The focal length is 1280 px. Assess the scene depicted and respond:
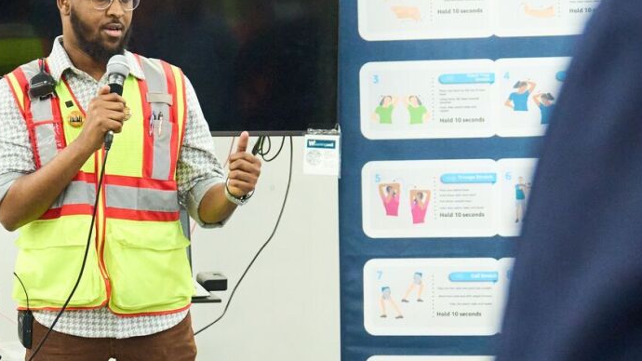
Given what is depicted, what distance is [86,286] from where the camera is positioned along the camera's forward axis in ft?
10.6

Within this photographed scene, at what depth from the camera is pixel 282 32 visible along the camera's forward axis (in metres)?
3.95

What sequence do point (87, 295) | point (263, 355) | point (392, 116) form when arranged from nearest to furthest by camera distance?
point (87, 295), point (392, 116), point (263, 355)

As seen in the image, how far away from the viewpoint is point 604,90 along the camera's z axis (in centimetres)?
60

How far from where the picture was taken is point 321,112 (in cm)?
392

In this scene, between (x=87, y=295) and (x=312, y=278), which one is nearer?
(x=87, y=295)

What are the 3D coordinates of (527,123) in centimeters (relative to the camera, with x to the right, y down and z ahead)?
(61, -17, 376)

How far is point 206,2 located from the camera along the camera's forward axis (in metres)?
3.97

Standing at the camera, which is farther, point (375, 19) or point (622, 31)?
point (375, 19)

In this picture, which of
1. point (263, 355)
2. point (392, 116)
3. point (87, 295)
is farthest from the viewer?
point (263, 355)

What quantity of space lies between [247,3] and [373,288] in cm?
97

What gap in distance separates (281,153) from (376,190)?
1371 millimetres

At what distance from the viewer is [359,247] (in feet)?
12.6

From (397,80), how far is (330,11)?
317 millimetres

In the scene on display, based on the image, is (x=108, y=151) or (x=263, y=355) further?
(x=263, y=355)

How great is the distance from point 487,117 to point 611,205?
3208mm

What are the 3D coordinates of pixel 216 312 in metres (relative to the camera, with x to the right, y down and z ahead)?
(-0.42, 0.52, 5.12)

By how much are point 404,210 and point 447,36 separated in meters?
0.53

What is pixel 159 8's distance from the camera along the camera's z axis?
3.96 m

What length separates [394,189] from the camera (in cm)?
381

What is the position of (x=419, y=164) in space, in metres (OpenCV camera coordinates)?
(0.29, -0.05, 3.80)

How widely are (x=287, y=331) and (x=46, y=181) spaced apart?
214 cm

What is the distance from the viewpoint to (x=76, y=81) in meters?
3.45
